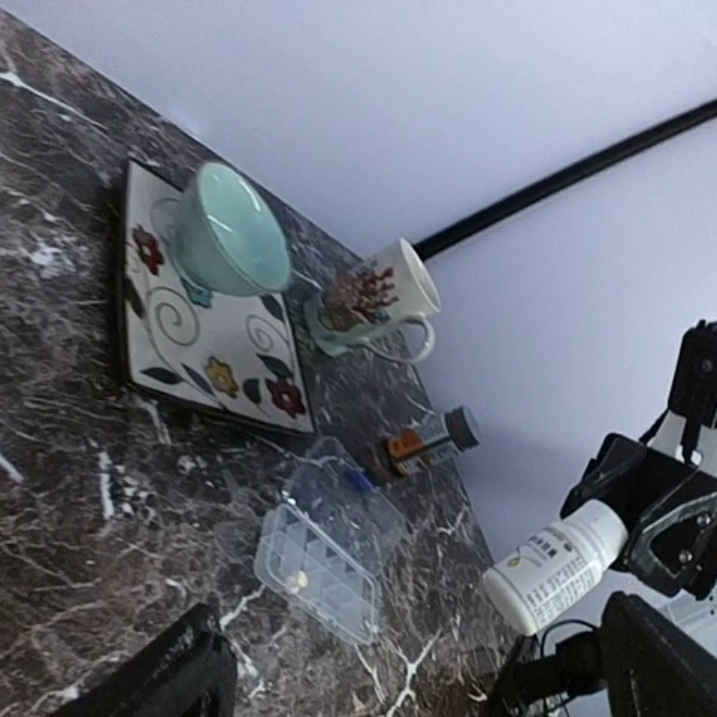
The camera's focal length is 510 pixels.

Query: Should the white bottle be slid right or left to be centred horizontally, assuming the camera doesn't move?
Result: left
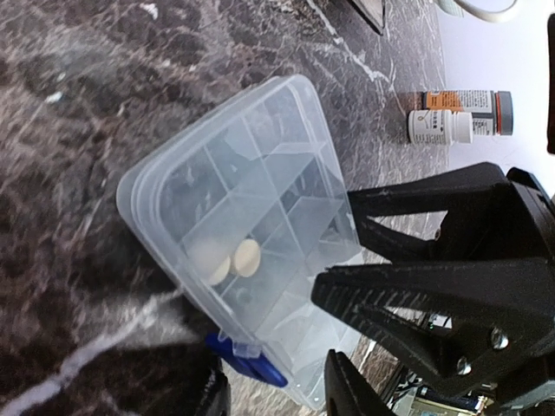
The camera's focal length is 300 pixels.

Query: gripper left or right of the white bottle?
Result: left
